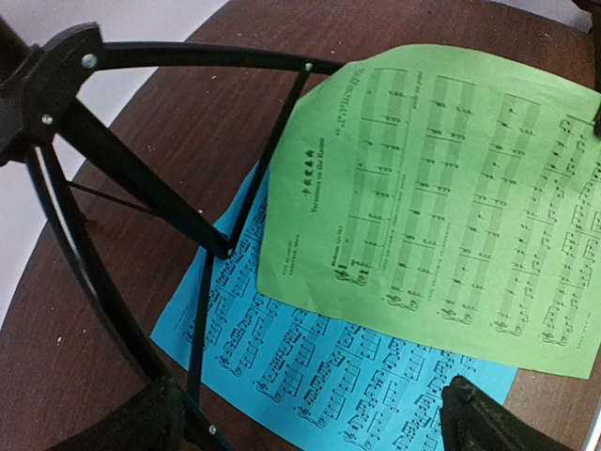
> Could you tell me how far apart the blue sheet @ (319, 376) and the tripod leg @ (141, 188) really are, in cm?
They're about 18.2 cm apart.
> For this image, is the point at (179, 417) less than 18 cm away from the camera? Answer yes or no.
yes
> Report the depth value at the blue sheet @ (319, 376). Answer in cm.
I'd estimate 22.7 cm.
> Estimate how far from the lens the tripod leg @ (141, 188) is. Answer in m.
Roughly 0.159 m.
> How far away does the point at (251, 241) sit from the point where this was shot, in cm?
28.4 cm from the camera.
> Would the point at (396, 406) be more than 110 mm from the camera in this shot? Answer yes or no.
yes
